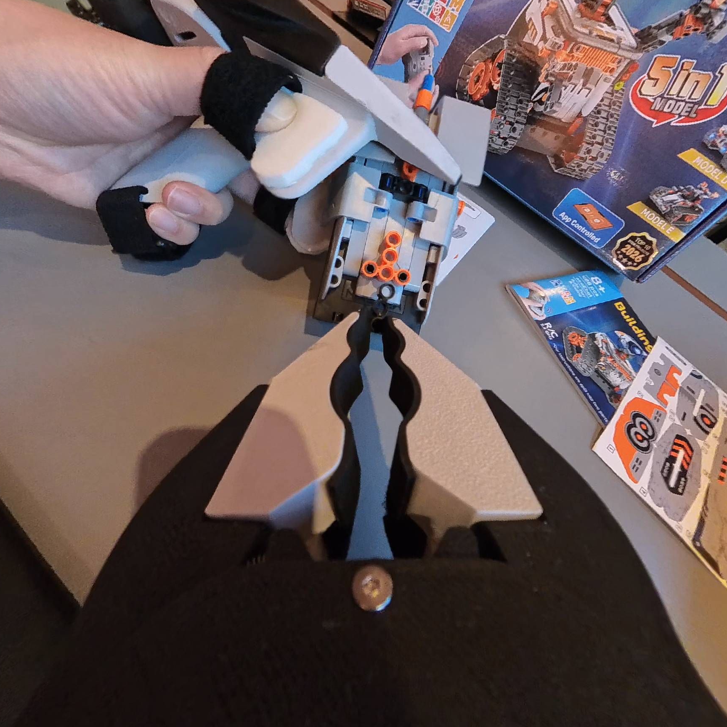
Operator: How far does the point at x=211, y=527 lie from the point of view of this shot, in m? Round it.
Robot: ~0.06 meters
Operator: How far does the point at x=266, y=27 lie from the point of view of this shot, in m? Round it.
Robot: ~0.12 meters
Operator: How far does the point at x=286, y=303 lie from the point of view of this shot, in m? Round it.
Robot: ~0.20 meters
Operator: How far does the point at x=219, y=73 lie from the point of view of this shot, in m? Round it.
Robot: ~0.12 meters
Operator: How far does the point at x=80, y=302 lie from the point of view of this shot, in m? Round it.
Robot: ~0.17 meters
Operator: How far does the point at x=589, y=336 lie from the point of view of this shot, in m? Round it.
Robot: ~0.26 meters
